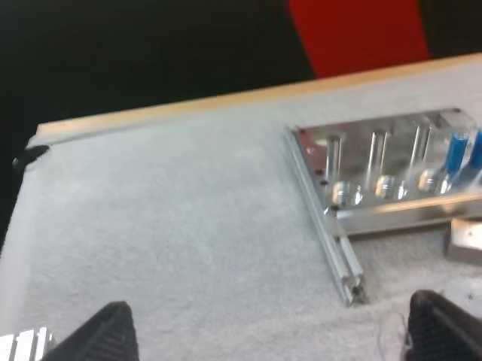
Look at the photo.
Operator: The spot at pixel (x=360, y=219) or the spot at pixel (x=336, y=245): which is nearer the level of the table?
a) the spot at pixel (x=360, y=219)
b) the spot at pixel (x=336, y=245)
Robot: b)
